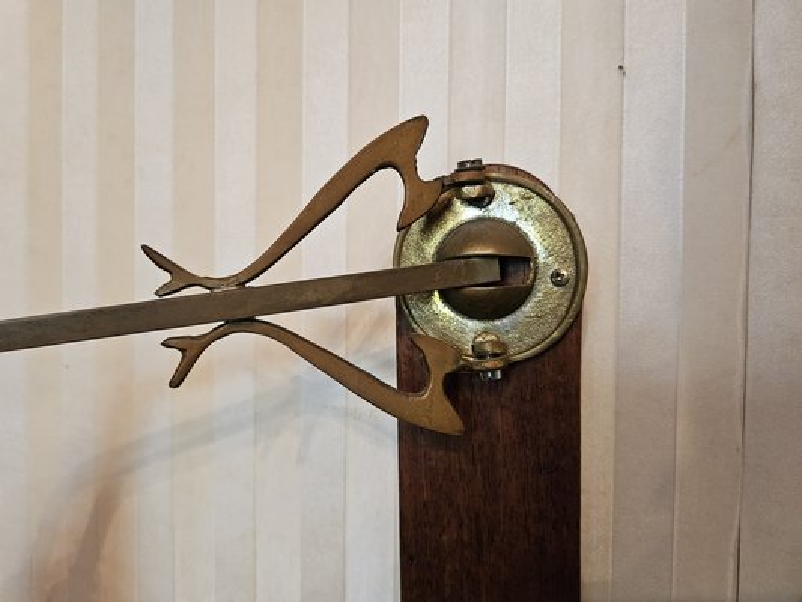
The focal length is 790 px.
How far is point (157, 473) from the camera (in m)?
0.35
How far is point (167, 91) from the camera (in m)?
0.34
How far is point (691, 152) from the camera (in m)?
0.29
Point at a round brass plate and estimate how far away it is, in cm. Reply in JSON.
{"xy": [546, 265], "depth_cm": 28.8}
